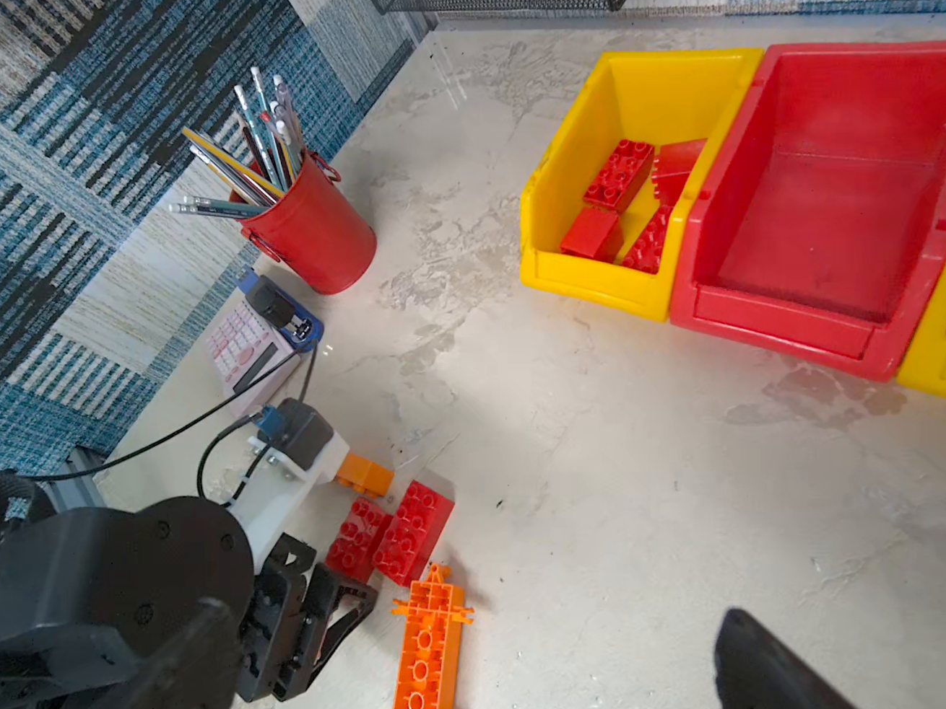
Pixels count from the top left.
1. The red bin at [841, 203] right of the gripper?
yes
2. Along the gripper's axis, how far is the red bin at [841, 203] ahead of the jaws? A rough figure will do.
roughly 29 centimetres
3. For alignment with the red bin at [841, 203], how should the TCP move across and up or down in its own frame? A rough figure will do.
25 centimetres to the right, 3 centimetres up
